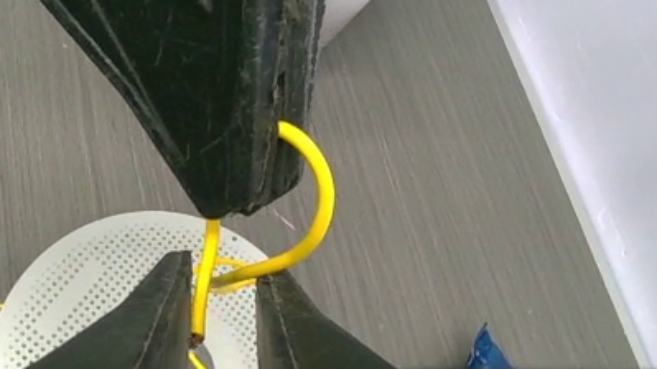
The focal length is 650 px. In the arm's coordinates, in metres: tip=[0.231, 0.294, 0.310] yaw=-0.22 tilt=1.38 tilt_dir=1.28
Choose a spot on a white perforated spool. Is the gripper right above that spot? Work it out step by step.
White perforated spool: at (89, 272)
Going straight down, the gripper lands at: (221, 271)
Error right in the picture ≈ 0.002 m
Error up in the picture ≈ 0.080 m
Picture right, in the arm's axes = (cos(yaw), sin(yaw)) = (cos(-0.22), sin(-0.22)) = (0.976, -0.218)
Picture up, in the arm's axes = (-sin(yaw), cos(yaw)) = (0.218, 0.976)
Move = error right × picture right + error up × picture up = 0.002 × (0.976, -0.218) + 0.080 × (0.218, 0.976) = (0.019, 0.078) m
Goal = tip + move = (0.231, 0.294) + (0.019, 0.078) = (0.250, 0.372) m
Distance to move = √(0.019² + 0.078²) = 0.080 m
Lined up (within 0.02 m)? 0.080 ≥ 0.02, so no
